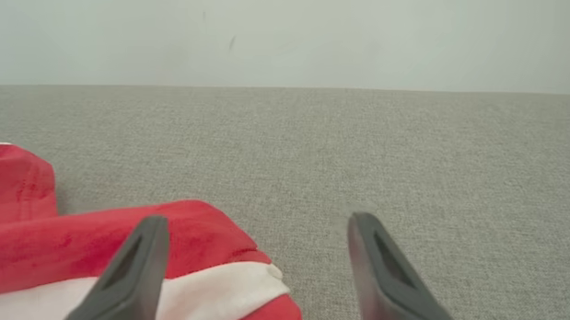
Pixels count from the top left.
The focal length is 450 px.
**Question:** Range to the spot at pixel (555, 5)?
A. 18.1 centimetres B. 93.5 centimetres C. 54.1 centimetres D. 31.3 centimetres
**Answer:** C

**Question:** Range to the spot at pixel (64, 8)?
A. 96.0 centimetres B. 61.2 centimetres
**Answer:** B

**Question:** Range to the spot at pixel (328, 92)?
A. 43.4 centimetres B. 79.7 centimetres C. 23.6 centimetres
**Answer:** A

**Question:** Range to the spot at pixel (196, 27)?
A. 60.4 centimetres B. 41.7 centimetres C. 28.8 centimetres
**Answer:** A

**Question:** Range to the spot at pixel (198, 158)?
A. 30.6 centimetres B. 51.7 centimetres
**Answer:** A

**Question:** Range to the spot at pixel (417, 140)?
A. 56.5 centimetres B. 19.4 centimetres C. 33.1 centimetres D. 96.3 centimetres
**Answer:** C

